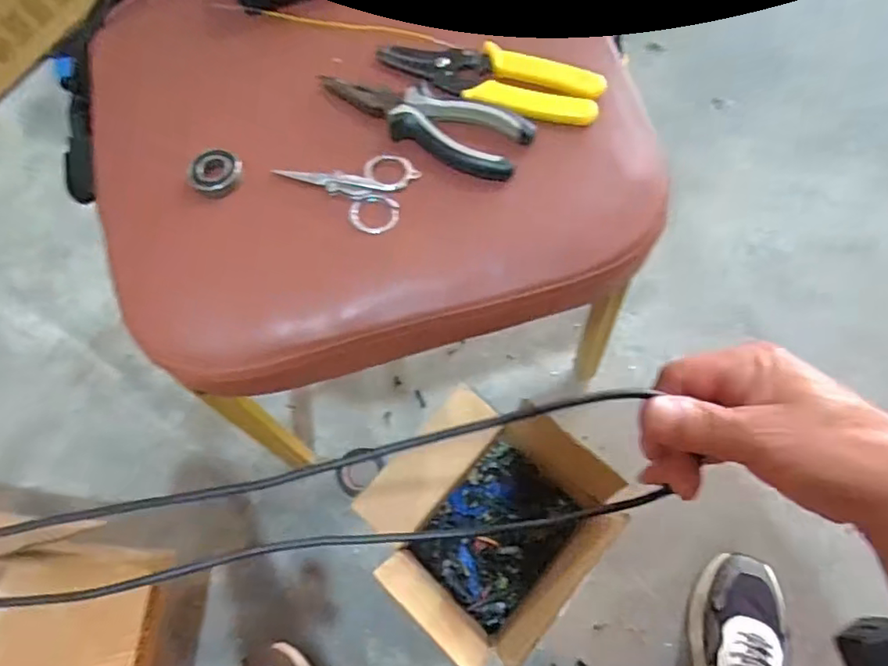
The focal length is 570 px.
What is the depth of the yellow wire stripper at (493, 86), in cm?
40.2
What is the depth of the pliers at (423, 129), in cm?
38.9
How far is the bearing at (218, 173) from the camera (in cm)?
38.2
